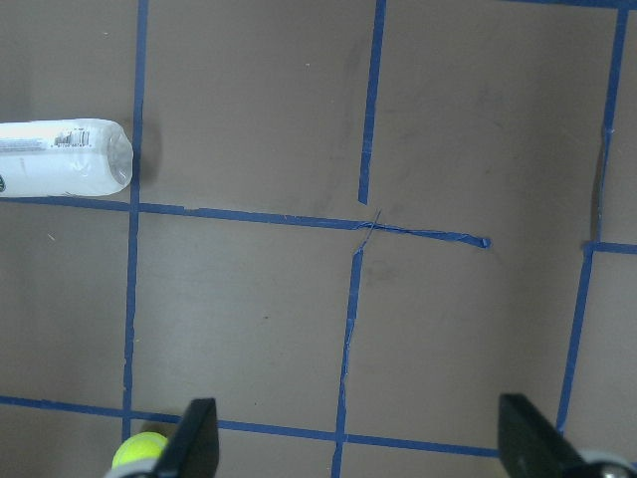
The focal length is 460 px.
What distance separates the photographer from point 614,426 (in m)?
0.50

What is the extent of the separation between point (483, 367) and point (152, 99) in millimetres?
453

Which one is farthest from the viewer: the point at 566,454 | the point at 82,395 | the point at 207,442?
the point at 82,395

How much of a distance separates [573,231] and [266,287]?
32.6cm

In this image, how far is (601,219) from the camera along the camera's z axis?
18.56 inches

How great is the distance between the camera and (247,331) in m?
0.51

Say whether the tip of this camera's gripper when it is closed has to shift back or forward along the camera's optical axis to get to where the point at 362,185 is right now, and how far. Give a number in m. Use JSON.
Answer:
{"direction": "forward", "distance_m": 0.321}

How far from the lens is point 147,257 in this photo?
504 mm

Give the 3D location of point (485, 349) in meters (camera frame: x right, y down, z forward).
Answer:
(0.177, 0.116, 0.495)

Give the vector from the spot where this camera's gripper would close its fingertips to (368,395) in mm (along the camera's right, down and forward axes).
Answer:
(42, 113, 349)

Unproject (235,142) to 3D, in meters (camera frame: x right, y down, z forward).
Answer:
(-0.088, -0.102, 0.483)

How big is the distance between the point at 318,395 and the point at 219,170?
26.8cm

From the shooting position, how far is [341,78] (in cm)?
46.9

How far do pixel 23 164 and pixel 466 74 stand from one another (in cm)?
43.3

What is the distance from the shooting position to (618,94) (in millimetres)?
455

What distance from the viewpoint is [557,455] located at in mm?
110

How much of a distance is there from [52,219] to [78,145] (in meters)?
0.13

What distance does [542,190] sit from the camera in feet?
1.55

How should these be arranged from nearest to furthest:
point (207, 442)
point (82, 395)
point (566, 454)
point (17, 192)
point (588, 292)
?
1. point (566, 454)
2. point (207, 442)
3. point (17, 192)
4. point (588, 292)
5. point (82, 395)

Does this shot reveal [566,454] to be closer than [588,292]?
Yes

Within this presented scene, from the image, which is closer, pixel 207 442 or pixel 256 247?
pixel 207 442

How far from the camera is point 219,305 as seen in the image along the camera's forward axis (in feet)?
1.66

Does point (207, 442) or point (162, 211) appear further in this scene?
point (162, 211)

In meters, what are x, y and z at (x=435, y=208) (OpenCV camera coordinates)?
(0.120, -0.033, 0.480)

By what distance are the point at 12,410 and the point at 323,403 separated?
0.36m

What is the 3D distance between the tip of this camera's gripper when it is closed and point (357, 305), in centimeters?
33.8

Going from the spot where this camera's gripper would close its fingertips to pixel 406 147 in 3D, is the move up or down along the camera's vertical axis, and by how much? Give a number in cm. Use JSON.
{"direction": "up", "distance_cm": 15.3}
